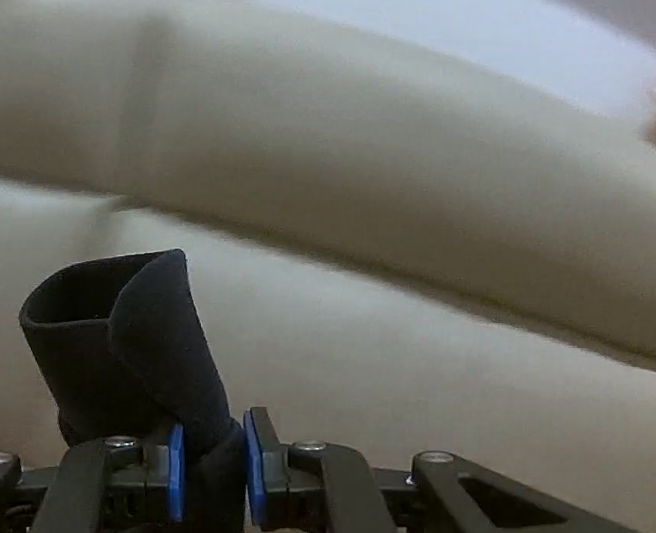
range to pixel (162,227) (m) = 0.549
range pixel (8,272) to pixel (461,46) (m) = 0.656
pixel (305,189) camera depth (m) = 0.546
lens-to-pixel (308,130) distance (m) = 0.534
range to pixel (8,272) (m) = 0.537
